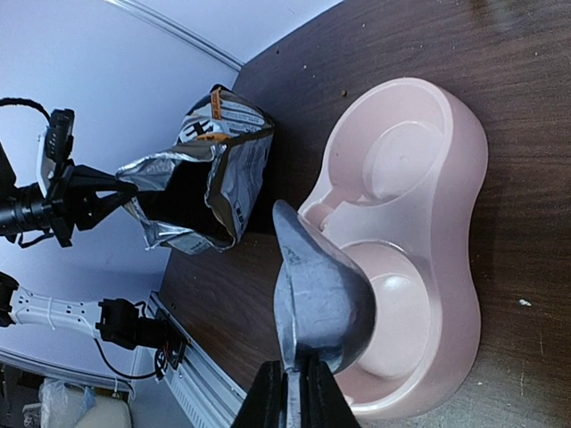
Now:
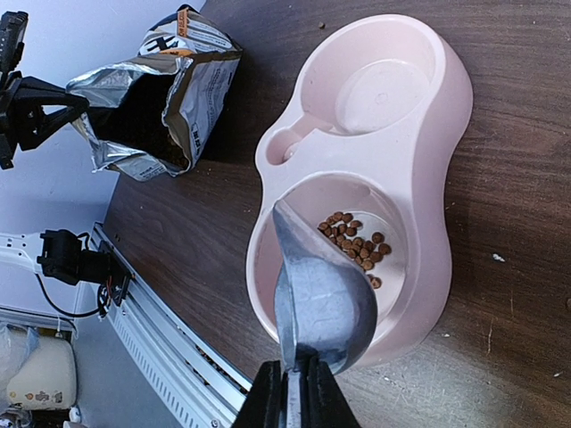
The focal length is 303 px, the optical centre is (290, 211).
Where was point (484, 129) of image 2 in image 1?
[500, 177]
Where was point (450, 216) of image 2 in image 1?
[475, 268]
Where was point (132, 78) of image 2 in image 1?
[174, 164]
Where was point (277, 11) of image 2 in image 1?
[302, 82]
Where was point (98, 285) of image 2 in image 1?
[155, 350]
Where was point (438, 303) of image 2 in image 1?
[468, 354]
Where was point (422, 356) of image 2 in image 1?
[457, 405]
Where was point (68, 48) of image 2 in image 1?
[114, 129]
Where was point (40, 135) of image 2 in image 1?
[95, 217]
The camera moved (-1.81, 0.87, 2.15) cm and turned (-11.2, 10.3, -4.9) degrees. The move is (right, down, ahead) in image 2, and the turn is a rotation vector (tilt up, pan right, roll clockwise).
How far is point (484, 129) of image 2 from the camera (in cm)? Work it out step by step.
Same point in image 1: (500, 177)
Lens distortion: too large to triangulate
Depth ≈ 19.7 cm
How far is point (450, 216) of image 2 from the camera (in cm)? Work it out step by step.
Same point in image 1: (475, 268)
Lens distortion: too large to triangulate
Depth ≈ 20.1 cm
